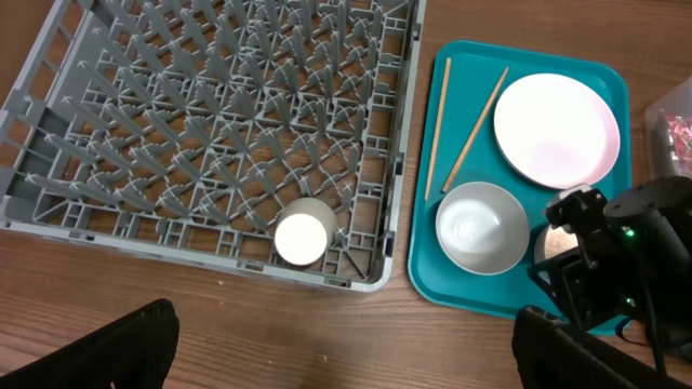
From the camera's viewpoint, the closer of the teal tray and the small cup at 306,228 is the small cup.
The dish rack is at a depth of 20.2 inches.
Side to side, the width of the bowl at 481,222 is about 4.6 inches.
